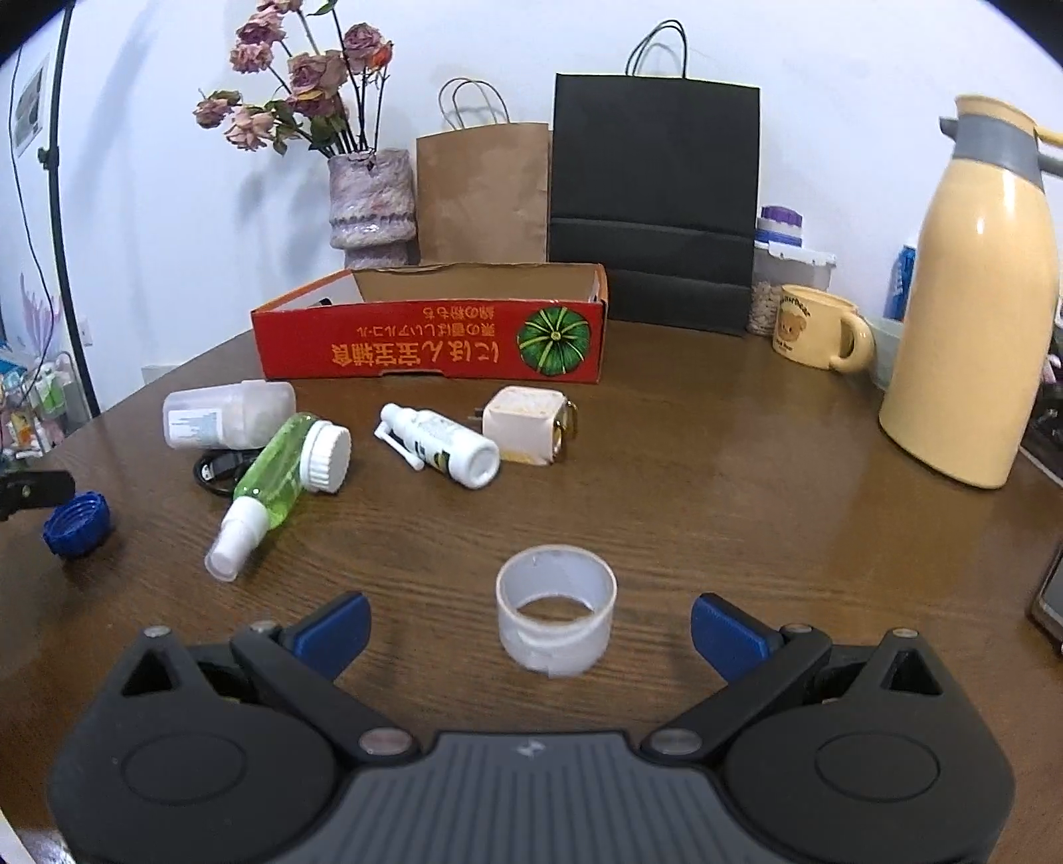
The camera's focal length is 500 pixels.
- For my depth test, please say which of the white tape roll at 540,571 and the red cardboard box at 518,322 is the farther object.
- The red cardboard box.
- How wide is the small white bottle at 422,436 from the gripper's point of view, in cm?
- 2.9 centimetres.
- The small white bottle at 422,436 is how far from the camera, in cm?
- 28.1 centimetres.
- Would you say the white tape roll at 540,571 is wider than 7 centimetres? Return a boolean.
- False
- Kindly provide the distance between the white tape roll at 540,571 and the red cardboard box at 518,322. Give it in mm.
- 249 millimetres.
